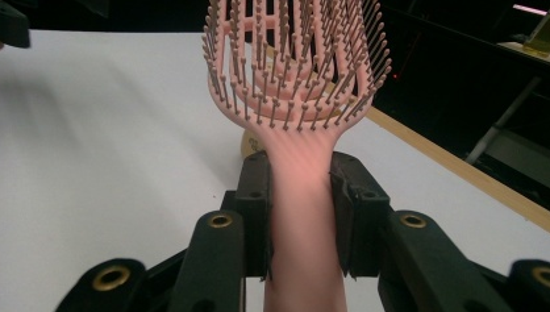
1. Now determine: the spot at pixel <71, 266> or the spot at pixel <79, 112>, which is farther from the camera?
spot at pixel <79, 112>
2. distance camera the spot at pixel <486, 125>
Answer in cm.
138
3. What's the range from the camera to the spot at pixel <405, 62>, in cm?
173
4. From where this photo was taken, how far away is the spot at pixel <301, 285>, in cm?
8
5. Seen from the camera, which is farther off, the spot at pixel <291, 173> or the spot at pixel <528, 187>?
spot at pixel <528, 187>
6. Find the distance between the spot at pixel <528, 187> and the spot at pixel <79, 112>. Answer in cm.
212
